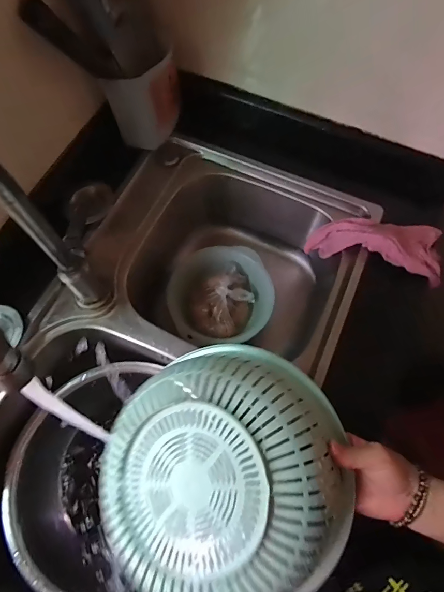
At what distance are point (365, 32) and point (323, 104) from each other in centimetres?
11.6

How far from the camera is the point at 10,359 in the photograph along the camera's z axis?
0.22m

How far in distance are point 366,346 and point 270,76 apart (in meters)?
0.72

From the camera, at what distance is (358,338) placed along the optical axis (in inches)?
39.55

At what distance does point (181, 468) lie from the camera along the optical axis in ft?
1.07

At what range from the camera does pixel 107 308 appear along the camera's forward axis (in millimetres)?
545

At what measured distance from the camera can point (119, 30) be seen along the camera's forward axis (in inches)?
20.25

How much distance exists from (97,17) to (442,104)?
56.1 centimetres

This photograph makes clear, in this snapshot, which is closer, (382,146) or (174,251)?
(382,146)

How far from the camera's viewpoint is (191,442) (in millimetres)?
327

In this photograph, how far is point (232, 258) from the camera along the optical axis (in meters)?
0.69

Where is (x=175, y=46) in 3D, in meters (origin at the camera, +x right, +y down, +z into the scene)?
(-0.078, -0.420, 0.598)

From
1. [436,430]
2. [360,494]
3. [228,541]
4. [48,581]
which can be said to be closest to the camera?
[228,541]

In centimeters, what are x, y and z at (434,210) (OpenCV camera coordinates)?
(37.5, -15.0, 62.8)

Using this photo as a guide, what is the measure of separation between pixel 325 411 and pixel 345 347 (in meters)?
0.68

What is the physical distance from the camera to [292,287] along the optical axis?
29.37 inches

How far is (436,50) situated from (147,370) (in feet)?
2.25

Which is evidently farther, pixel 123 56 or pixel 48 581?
pixel 123 56

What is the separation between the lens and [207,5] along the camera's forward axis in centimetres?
56.5

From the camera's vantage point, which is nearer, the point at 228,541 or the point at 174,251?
the point at 228,541

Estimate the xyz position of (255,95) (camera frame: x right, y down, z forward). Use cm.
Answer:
(6.1, -36.4, 64.5)

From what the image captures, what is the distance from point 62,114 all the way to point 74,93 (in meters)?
0.03

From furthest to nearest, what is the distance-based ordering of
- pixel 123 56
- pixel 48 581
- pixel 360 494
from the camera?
pixel 123 56 → pixel 48 581 → pixel 360 494
